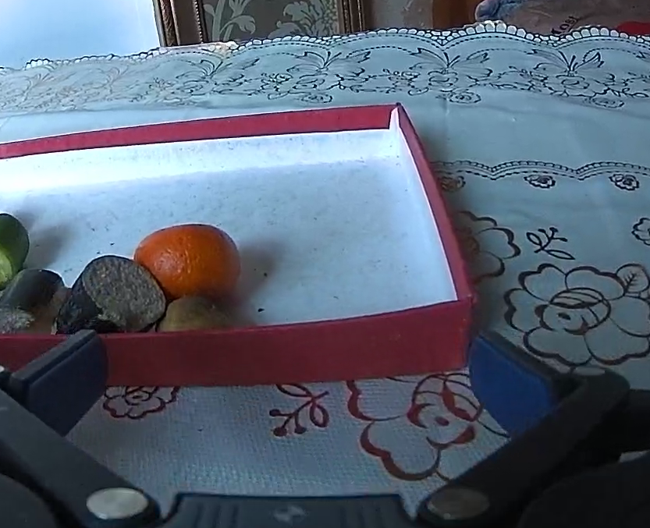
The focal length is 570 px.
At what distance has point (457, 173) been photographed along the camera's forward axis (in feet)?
1.091

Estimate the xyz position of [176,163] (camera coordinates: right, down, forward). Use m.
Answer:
(-0.093, -0.062, 0.353)

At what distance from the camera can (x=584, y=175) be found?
317 mm

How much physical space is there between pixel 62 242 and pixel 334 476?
8.27 inches

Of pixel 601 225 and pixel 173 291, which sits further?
pixel 601 225

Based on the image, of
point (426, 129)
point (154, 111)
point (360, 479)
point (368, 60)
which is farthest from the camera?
point (368, 60)

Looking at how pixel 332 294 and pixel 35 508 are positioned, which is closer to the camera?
pixel 35 508

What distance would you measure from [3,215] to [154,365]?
0.146 m

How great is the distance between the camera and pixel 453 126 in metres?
0.390

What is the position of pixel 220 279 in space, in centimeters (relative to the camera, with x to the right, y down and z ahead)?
(-4.2, 0.6, 23.1)

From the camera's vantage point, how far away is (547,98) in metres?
0.425

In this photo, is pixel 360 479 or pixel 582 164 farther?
pixel 582 164

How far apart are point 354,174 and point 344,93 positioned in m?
0.158

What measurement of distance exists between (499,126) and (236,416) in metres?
0.280

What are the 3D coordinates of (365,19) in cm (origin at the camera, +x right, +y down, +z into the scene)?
(8.9, -50.0, 112.4)

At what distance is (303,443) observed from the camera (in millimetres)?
188

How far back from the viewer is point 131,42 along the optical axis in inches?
35.88

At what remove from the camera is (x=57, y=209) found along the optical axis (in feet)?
1.093

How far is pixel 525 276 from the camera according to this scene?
24.8 centimetres

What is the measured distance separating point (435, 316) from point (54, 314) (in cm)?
14.1

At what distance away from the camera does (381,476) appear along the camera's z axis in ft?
0.574

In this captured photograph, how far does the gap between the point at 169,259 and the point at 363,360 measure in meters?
0.084

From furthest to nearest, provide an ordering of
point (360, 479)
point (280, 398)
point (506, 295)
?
point (506, 295)
point (280, 398)
point (360, 479)
